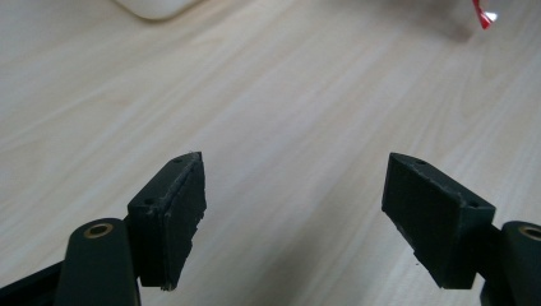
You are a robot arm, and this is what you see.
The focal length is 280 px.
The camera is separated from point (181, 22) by 0.22 meters.
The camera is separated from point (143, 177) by 0.15 meters.
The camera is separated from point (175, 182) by 0.08 meters.
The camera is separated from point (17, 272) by 0.13 meters.
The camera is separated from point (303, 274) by 0.13 meters.
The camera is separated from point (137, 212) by 0.07 meters.
